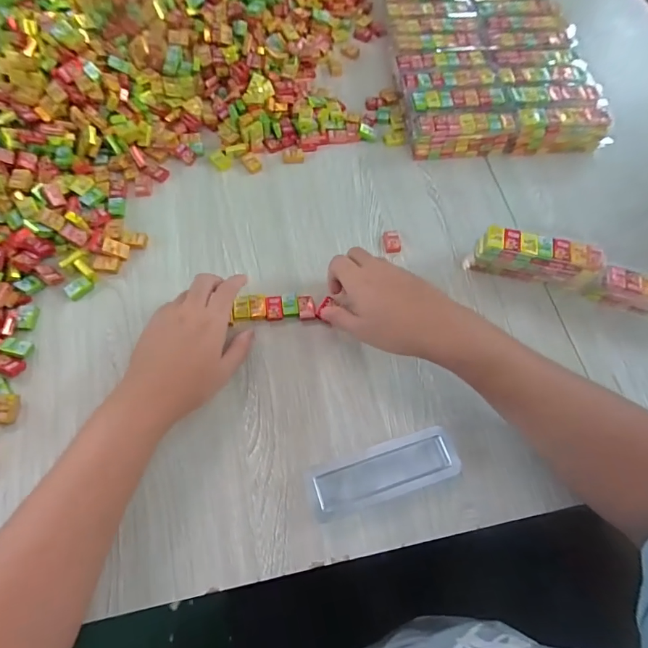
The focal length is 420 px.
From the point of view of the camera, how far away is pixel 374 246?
0.51 m

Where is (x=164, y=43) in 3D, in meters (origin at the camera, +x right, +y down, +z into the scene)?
(-0.224, -0.394, 0.592)

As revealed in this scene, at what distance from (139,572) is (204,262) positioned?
30.8cm

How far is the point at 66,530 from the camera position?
29.0 cm

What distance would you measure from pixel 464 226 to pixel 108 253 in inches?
16.51

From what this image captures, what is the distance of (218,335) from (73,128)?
1.181 ft

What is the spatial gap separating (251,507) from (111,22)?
66.4 cm

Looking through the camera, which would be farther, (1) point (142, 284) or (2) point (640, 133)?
(2) point (640, 133)

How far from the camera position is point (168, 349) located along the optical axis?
1.198ft

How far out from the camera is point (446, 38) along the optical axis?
0.62 meters

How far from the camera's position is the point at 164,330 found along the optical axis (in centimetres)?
36.8

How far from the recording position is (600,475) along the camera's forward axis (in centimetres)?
33.1

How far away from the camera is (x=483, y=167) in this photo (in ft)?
1.87

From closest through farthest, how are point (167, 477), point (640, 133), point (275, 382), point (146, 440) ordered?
point (146, 440) < point (167, 477) < point (275, 382) < point (640, 133)

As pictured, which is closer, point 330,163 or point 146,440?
point 146,440

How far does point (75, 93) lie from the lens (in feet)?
1.70

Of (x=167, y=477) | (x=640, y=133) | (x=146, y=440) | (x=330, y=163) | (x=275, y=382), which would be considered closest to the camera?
(x=146, y=440)

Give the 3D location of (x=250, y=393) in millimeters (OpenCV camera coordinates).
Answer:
(-74, 70, 422)

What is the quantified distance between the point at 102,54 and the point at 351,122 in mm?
341

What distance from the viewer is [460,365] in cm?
35.4

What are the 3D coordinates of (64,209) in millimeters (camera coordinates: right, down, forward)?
(-294, -129, 476)

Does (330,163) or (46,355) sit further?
(330,163)

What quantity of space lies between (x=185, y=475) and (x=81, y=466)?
0.326 ft
